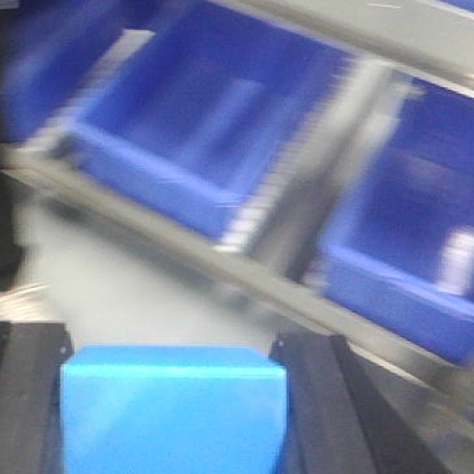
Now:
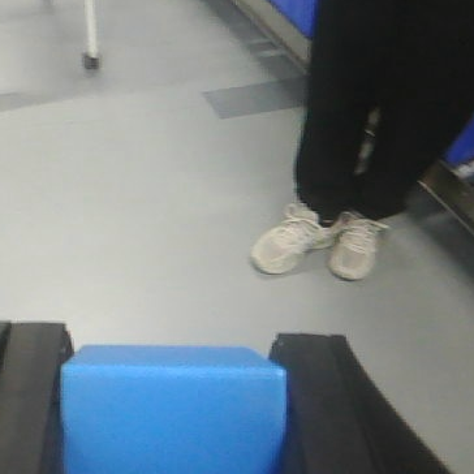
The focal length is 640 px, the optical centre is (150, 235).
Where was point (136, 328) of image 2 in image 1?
[133, 329]
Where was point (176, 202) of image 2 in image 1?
hidden
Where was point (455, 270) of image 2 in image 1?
hidden
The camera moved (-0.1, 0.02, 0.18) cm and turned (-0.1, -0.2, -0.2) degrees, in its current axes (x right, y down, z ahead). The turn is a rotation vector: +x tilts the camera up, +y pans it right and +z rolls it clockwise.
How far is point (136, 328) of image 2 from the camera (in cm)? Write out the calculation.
In image 1: (133, 329)
Lens distortion: small
With the camera's turn undone = (133, 329) rotated by (0.1, 0.2, 0.2) degrees = (135, 328)
Parallax in x = 135 − 136 = -1 px, too small to triangulate
Estimated depth ≈ 130.1 cm
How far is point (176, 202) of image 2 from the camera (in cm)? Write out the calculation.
In image 1: hidden, so can't triangulate
Estimated depth ≈ 153.5 cm
